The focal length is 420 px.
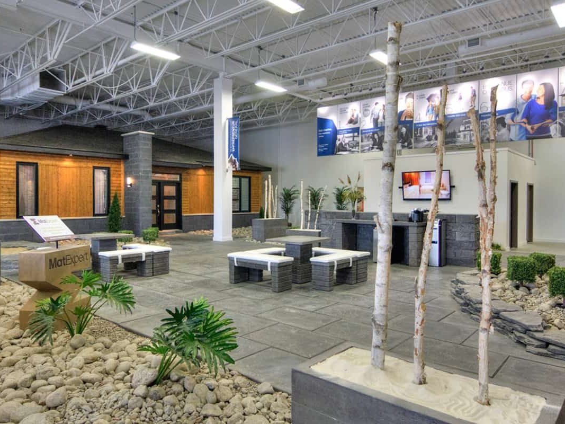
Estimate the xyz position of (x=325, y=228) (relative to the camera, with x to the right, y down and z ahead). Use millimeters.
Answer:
(1188, 440, 11297)

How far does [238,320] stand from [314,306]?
3.44 feet

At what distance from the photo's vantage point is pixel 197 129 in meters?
21.6

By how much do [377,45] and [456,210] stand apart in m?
4.95

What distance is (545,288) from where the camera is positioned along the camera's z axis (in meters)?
4.82

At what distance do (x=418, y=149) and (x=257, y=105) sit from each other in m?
6.85

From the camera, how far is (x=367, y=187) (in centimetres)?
1184

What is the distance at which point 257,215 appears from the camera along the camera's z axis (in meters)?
19.5

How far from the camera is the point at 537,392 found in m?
2.67

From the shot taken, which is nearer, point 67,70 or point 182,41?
point 182,41

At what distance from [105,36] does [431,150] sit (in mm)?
9972

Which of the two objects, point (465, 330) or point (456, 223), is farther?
point (456, 223)

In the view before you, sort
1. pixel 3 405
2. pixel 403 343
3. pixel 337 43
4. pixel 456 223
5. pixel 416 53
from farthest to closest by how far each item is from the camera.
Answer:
pixel 416 53 → pixel 337 43 → pixel 456 223 → pixel 403 343 → pixel 3 405

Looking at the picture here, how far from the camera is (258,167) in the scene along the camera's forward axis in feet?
63.1

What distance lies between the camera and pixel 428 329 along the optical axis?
407 centimetres

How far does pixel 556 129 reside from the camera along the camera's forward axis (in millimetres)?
9007

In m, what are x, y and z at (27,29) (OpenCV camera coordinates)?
(-6.21, -4.45, 10.37)

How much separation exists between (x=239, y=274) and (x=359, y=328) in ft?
8.80

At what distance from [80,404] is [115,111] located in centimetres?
1692

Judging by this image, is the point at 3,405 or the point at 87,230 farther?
the point at 87,230

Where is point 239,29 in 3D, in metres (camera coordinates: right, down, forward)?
(-1.09, -4.61, 10.62)

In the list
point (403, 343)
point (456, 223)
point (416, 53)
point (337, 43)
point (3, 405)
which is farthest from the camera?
point (416, 53)

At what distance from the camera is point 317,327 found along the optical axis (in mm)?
4167
